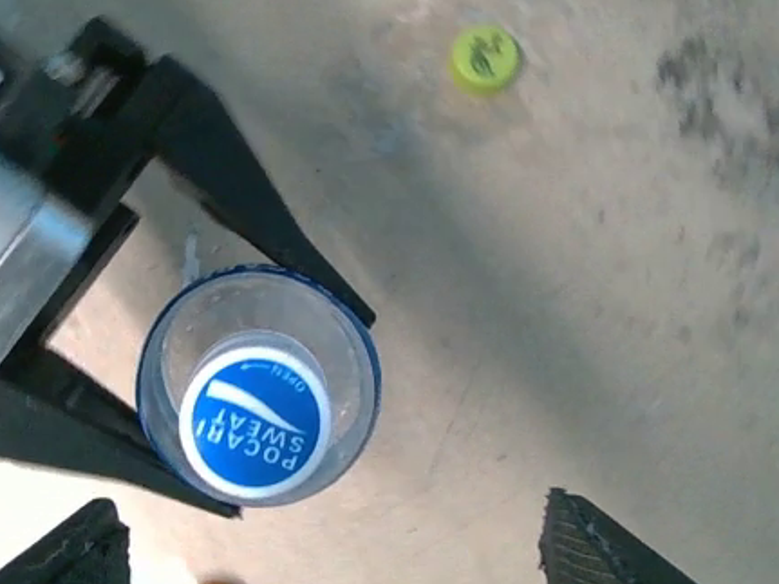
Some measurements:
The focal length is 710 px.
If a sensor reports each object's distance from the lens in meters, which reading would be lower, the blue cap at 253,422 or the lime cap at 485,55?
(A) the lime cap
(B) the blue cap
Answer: B
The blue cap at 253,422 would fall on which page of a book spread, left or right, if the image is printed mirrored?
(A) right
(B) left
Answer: A
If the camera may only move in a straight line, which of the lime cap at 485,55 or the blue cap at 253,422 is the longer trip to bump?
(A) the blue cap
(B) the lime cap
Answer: B
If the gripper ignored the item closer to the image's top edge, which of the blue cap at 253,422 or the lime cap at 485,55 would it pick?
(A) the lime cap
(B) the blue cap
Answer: B
